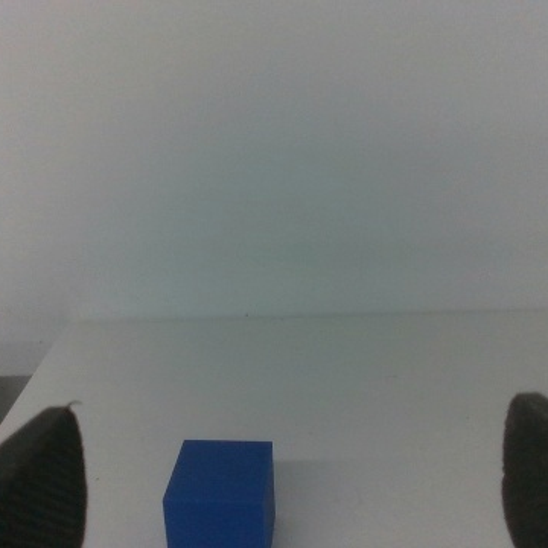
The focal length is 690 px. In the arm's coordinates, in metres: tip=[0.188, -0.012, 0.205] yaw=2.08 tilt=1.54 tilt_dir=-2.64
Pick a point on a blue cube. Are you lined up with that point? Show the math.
Blue cube: pixel (221, 490)
Spot straight below the gripper: below the image
Gap right in the image ~ -0.027 m
Gap up in the image ~ 0.172 m
Image right, in the arm's axes = (cos(yaw), sin(yaw)) = (cos(2.08), sin(2.08)) = (-0.487, 0.873)
Image up, in the arm's axes = (-sin(yaw), cos(yaw)) = (-0.873, -0.487)
Move = gap right * image right + gap up * image up = -0.027 * (-0.487, 0.873) + 0.172 * (-0.873, -0.487) = (-0.137, -0.107) m
Goal = tip + move = (0.188, -0.012) + (-0.137, -0.107) = (0.051, -0.119) m
Length of the move = sqrt((-0.137)**2 + (-0.107)**2) = 0.174 m
Lined up (within 0.02 m)? 0.174 >= 0.02, so no
